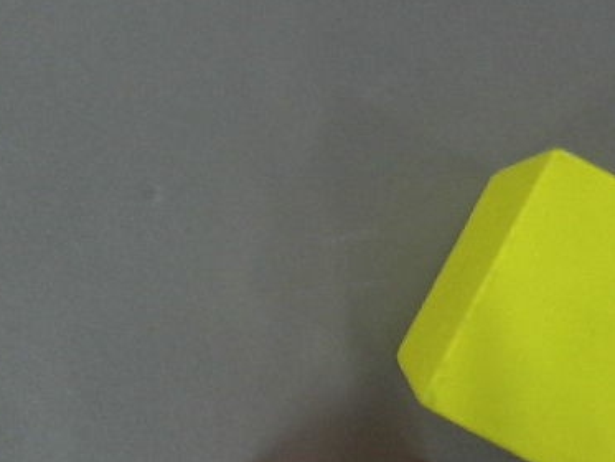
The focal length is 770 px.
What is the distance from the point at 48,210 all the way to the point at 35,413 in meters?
0.05

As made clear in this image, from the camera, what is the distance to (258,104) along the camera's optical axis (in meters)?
0.18

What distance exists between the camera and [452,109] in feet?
0.59

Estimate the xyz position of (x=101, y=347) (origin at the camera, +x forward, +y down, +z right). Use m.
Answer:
(0.183, 0.028, -0.050)

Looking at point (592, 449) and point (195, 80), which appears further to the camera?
point (195, 80)

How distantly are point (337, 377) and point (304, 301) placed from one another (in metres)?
0.02

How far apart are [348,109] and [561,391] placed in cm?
8.4

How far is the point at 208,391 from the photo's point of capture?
18.2 centimetres

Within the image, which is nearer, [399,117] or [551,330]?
[551,330]

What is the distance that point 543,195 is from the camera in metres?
0.13

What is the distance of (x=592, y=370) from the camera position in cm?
12.8

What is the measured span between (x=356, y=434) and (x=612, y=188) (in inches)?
3.39

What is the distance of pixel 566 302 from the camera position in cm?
12.8

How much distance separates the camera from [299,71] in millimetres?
182

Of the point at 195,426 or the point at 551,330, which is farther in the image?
the point at 195,426

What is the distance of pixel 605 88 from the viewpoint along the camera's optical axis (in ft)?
0.59

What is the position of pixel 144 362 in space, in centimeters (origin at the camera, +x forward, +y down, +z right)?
(18.3, 3.2, -3.9)

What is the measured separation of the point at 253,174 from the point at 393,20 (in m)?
0.05

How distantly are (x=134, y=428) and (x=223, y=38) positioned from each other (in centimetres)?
9.5

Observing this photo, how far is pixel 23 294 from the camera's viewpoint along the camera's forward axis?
0.18m

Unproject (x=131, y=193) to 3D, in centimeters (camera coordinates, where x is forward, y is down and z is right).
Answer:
(18.3, -0.9, -4.2)
